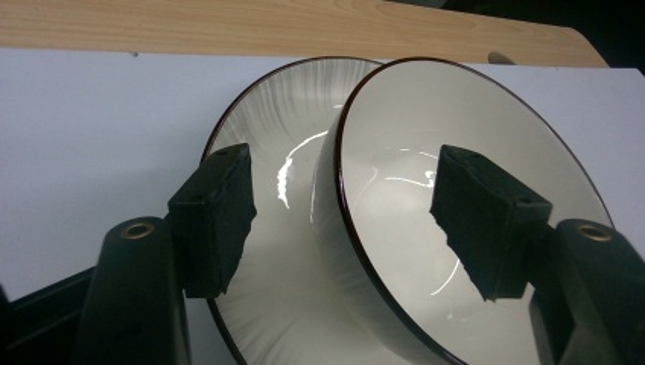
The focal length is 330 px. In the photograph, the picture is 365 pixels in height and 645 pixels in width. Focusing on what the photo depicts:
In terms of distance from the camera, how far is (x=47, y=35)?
0.18 m

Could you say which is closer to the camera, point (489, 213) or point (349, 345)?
point (489, 213)

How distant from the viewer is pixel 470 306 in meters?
0.16

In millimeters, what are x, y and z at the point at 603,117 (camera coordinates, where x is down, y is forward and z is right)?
(-67, 338, 289)

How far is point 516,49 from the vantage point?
37.8 centimetres

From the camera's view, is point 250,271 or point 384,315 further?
point 250,271

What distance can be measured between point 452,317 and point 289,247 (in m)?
0.08

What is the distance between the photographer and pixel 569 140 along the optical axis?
0.29 m

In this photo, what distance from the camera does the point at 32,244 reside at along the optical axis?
0.386 ft

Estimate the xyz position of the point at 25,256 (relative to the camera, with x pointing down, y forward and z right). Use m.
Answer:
(0.026, 0.115, -0.105)

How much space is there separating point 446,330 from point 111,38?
240 mm

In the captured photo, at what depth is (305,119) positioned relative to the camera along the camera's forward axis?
0.17 metres

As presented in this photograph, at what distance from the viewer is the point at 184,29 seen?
0.704 ft

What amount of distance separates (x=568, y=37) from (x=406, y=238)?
18.29 inches

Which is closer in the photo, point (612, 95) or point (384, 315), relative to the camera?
point (384, 315)

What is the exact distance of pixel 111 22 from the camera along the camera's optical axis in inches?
7.76

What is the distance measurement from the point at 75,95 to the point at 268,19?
14.8 centimetres

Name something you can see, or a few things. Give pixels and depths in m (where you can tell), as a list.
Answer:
- plate (282, 114): 0.162 m
- bowl (425, 120)
